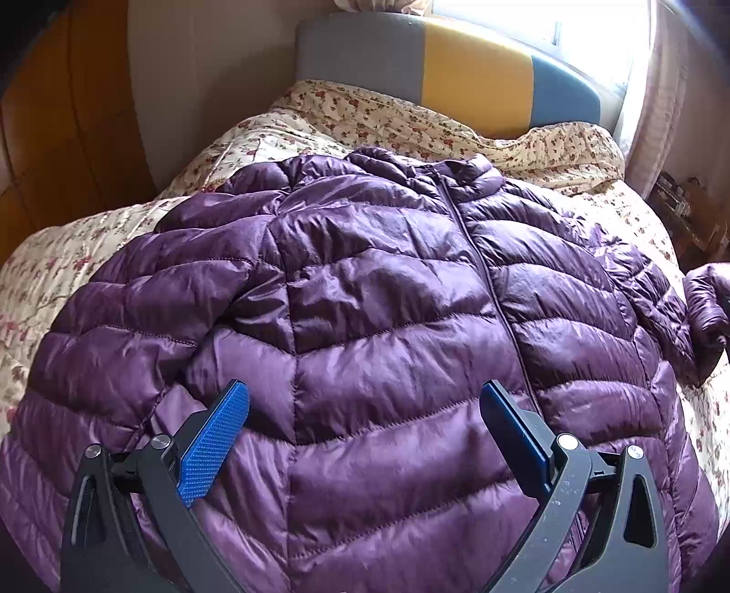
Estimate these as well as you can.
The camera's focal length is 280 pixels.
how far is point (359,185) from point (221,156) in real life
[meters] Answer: 0.339
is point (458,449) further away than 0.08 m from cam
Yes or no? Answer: Yes
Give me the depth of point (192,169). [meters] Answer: 0.493
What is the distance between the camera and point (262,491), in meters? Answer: 0.094
